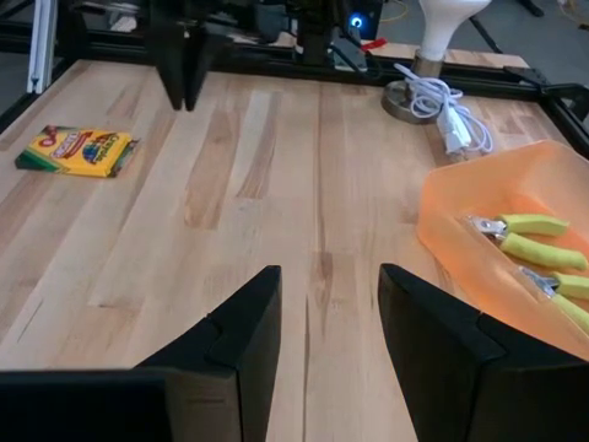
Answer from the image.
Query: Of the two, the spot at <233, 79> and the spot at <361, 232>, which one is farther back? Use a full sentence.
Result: Comparing how far the spot at <233, 79> and the spot at <361, 232> are from the camera, the farther is the spot at <233, 79>.
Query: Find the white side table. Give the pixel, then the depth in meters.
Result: I can't find the white side table in this picture.
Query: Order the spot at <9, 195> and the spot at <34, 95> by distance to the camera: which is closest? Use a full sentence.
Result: Looking at the spot at <9, 195> and the spot at <34, 95>, the camera sits closer to the spot at <9, 195>.
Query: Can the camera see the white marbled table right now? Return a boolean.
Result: false
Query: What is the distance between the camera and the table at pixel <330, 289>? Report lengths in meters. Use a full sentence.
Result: The table at pixel <330, 289> sits 0.344 m from the camera.
